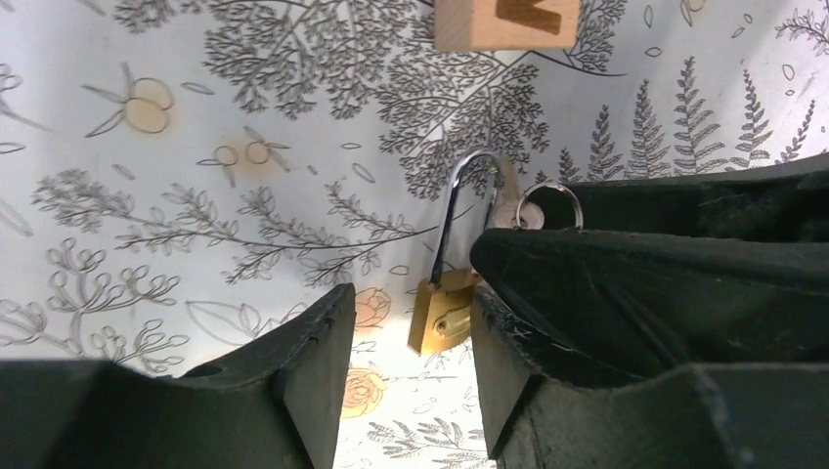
Measured against the claw, the brass padlock lies right.
